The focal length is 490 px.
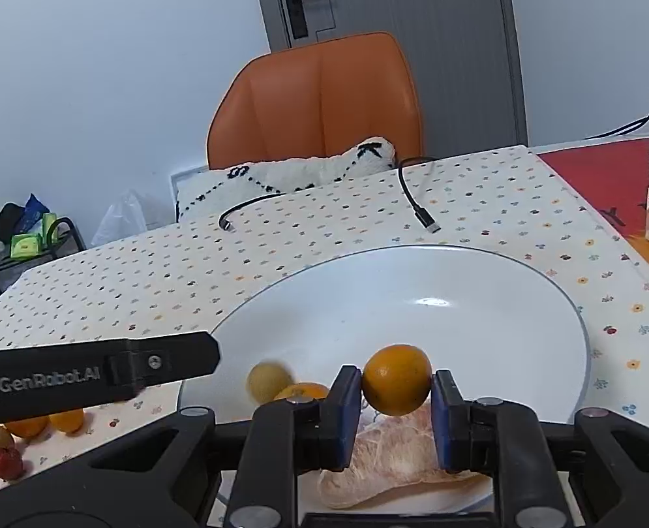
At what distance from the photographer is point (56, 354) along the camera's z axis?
0.384ft

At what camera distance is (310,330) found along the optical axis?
304 mm

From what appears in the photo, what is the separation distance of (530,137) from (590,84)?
552mm

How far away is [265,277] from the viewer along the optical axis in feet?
1.356

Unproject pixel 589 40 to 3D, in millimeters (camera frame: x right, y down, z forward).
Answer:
(687, -605, 1060)

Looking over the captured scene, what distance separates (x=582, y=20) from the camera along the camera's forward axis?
106.4 cm

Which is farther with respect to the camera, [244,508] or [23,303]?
[23,303]

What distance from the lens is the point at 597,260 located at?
30.4 centimetres

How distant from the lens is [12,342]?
1.422ft

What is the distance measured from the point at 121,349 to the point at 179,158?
176.4cm

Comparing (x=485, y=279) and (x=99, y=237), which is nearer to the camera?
(x=485, y=279)

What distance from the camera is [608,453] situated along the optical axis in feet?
0.215

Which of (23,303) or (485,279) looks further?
(23,303)

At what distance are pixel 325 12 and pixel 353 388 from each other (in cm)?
167.9

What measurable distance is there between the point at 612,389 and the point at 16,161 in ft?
7.148

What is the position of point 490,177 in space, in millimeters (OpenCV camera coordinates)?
(172, -92, 486)

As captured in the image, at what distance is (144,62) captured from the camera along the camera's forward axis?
160.5 cm
